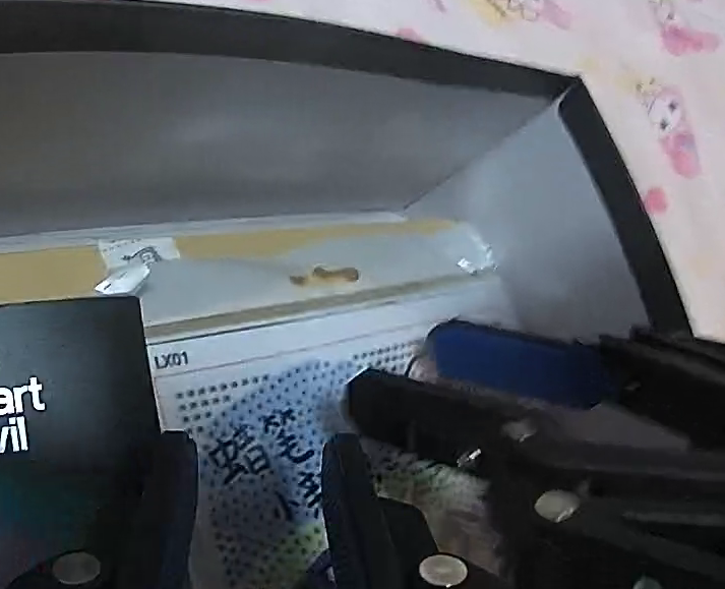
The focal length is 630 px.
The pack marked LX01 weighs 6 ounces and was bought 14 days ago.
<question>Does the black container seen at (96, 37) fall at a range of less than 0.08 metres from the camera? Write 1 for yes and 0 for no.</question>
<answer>0</answer>
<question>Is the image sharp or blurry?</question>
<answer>Blurry</answer>
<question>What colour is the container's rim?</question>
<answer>The container's rim is black.</answer>
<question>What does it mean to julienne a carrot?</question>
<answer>Cut it into thin strips</answer>
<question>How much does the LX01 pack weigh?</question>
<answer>The LX01 pack weighs 6 ounces.</answer>
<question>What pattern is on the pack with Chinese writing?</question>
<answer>It has rows of small dark dots.</answer>
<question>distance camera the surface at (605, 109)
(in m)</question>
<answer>0.40 metres.</answer>
